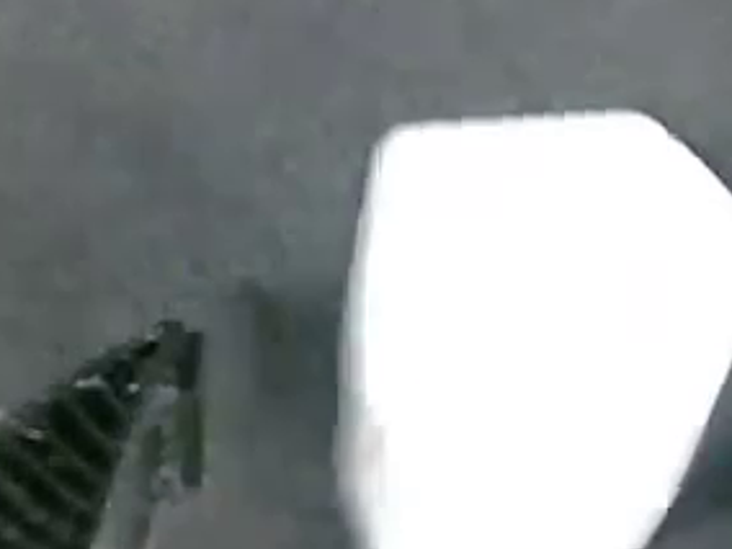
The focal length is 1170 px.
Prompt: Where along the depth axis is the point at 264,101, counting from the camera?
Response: Its depth is about 117 mm.

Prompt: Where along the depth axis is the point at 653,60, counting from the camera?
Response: Its depth is about 115 mm.

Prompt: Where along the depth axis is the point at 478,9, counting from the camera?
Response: Its depth is about 112 mm.

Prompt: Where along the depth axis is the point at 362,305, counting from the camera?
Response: Its depth is about 126 mm.

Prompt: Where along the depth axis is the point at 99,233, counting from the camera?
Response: Its depth is about 126 mm.

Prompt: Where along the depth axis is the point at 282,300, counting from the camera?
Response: Its depth is about 130 mm.

